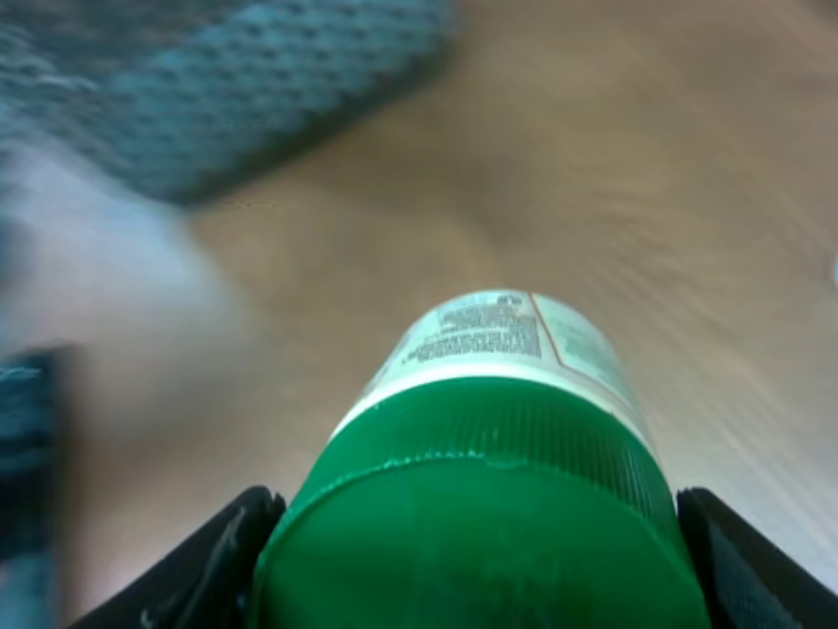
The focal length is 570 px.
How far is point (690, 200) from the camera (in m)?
0.446
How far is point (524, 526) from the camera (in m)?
0.072
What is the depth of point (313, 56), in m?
0.471
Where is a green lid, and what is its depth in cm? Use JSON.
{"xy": [482, 512], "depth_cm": 7.1}
